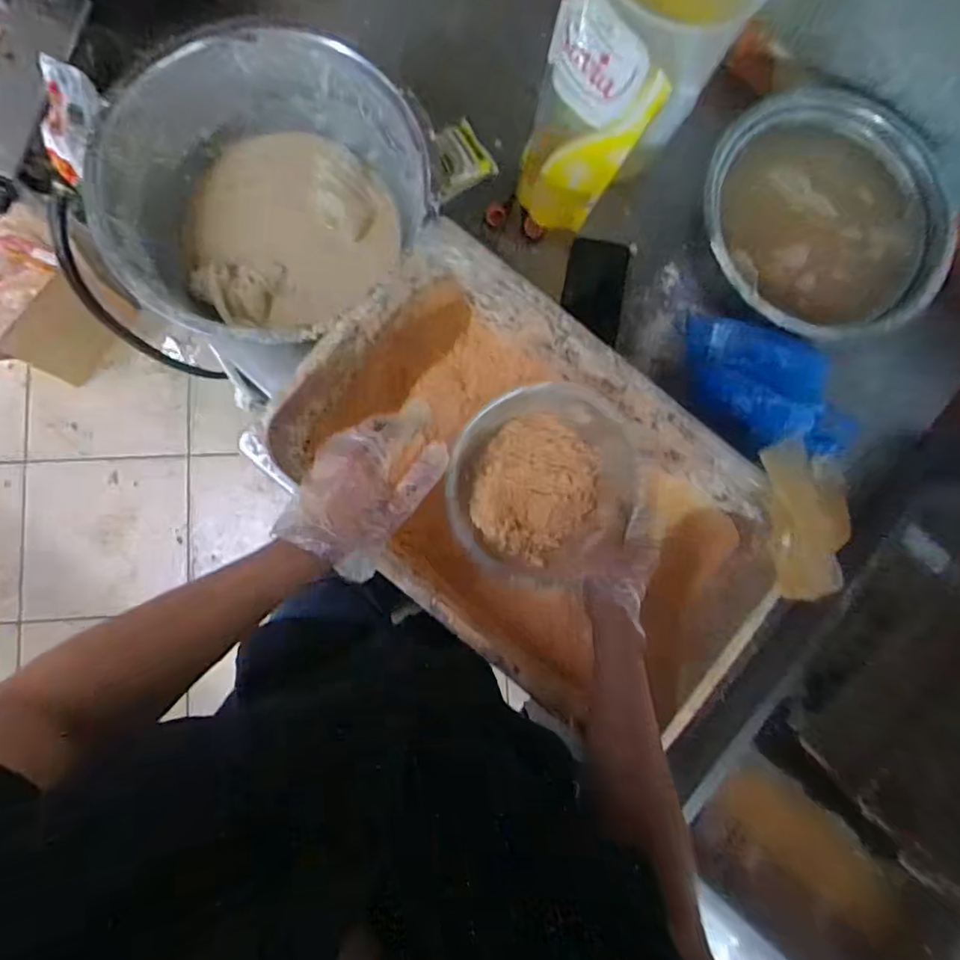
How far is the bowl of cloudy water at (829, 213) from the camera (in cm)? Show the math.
Edges: (822, 86), (822, 343)
Real span ≈ 32.4 cm
Span in pixels = 343 - 86 = 257 px
Focal length ≈ 580 px
Distance from the camera = focal length * real span / span in pixels = 580 * 32.4 / 257 = 73.1 cm
